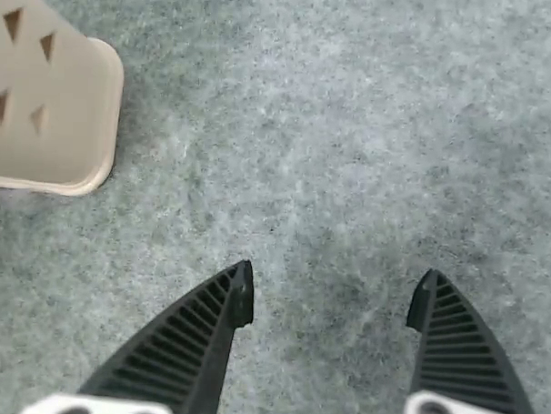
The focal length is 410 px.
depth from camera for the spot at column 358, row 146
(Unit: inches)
7.1 inches
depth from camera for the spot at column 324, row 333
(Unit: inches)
6.2 inches
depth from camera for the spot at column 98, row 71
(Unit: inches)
7.5 inches
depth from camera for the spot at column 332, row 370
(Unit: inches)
6.0 inches
